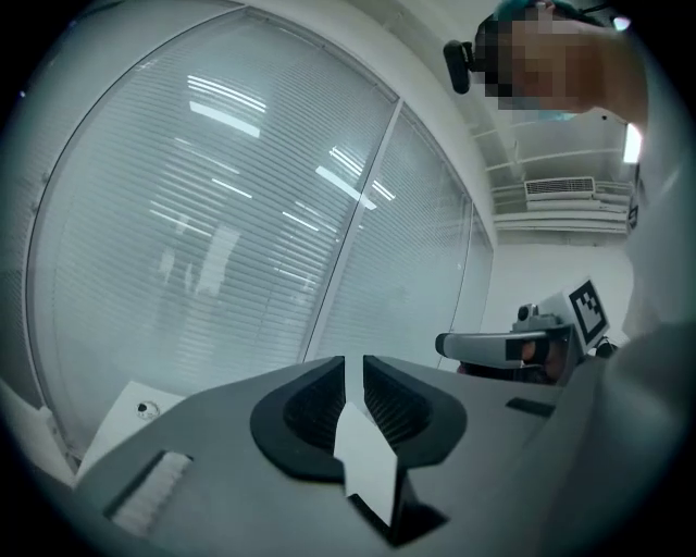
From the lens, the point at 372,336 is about 26.4 inches away.
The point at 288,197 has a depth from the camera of 17.3 inches.
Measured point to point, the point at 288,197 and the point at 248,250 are 7.6 inches apart.
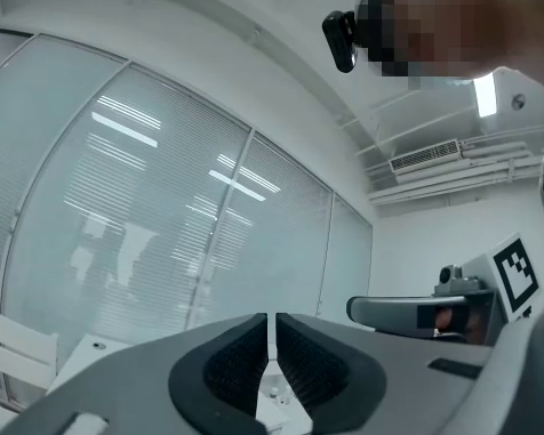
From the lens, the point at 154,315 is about 28.2 inches away.
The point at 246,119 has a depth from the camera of 49.9 inches.
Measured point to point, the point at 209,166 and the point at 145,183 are 15.7 inches apart.
